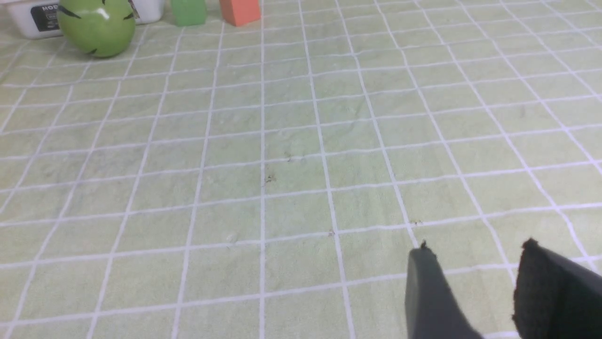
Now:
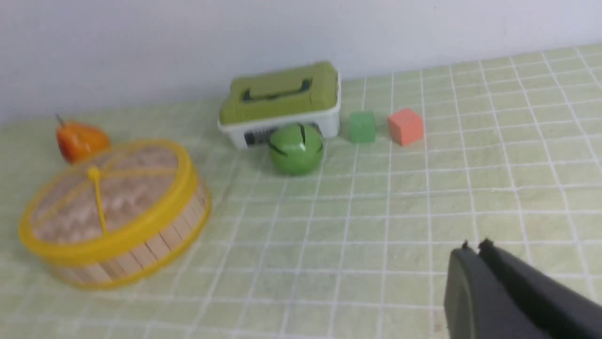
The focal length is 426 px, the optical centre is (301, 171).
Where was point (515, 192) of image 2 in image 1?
[354, 56]
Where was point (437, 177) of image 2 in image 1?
[273, 49]
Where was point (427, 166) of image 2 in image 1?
[262, 42]
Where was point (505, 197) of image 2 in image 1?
[345, 60]
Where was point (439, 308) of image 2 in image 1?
[273, 160]
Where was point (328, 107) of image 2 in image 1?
out of view
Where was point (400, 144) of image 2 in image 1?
[234, 24]
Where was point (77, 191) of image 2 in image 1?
out of view
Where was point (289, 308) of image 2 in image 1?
[72, 188]
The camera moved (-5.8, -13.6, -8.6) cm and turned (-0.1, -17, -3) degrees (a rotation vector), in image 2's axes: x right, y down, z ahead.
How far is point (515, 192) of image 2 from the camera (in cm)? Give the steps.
Same point in image 1: (354, 56)
Lens distortion: small
With the camera's turn undone = (354, 56) rotated by (0.1, 17, 3) degrees = (498, 52)
Disparity in y = 52 − 192 = -140 px
Pixels from centre = 52 − 171 = -119 px
Depth = (focal length × move down − pixels from centre × move ahead) / disparity = (426 × (-13.6) − (-119) × (-8.6)) / (-140) = (-5793.6 − 1023.4) / (-140) = -6817 / (-140) = 48.7 cm
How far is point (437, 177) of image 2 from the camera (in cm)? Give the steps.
Same point in image 1: (273, 49)
Lens distortion: small
With the camera's turn undone = (273, 49) rotated by (0.1, 17, 3) degrees = (408, 47)
Disparity in y = 47 − 177 = -130 px
Pixels from centre = 47 − 171 = -124 px
Depth = (focal length × move down − pixels from centre × move ahead) / disparity = (426 × (-13.6) − (-124) × (-8.6)) / (-130) = (-5793.6 − 1066.4) / (-130) = -6860 / (-130) = 52.8 cm
